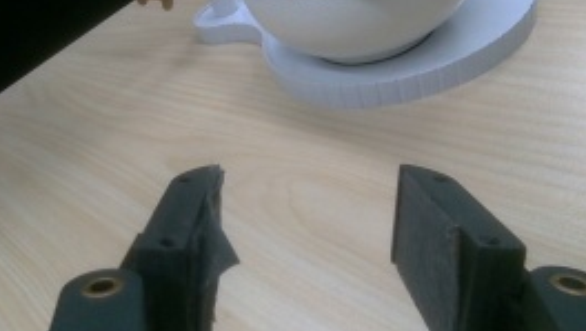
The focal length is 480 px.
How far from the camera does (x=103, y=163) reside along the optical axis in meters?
0.309

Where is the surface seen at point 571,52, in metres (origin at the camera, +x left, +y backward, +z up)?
(-0.140, -0.250, 0.057)

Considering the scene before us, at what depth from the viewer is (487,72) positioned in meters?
0.259

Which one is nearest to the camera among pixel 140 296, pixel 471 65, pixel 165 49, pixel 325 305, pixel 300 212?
pixel 140 296

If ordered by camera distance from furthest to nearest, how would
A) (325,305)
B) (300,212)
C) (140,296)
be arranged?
(300,212), (325,305), (140,296)

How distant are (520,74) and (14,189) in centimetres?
31.9

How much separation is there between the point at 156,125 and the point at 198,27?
0.363ft

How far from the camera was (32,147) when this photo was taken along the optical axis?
355 millimetres

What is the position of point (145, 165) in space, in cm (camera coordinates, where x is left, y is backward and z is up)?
(9.1, -29.2, 0.0)

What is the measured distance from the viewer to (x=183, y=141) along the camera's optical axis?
299mm

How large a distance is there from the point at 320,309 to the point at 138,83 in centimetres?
26.4

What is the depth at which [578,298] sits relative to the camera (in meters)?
0.066

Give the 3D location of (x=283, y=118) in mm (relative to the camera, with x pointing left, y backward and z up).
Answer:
(6, -284, 27)

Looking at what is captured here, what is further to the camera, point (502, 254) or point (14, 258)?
point (14, 258)

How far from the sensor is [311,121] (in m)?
0.274

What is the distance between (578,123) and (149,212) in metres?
0.210

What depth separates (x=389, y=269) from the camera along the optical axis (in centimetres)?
18.9

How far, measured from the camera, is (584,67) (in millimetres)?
239

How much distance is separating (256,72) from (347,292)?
19.1 centimetres

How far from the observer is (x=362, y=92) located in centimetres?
26.2

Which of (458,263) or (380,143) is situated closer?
(458,263)

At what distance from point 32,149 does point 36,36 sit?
25.4 cm

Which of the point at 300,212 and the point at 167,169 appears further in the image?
the point at 167,169
